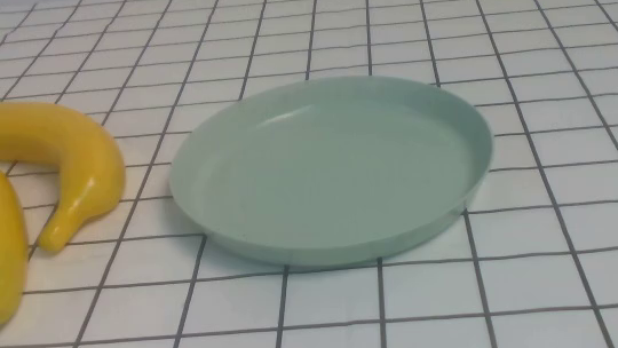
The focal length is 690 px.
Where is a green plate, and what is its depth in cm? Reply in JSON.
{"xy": [331, 172], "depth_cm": 41.2}
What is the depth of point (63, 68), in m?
0.594
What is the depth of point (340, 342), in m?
0.309
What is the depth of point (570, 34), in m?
0.568
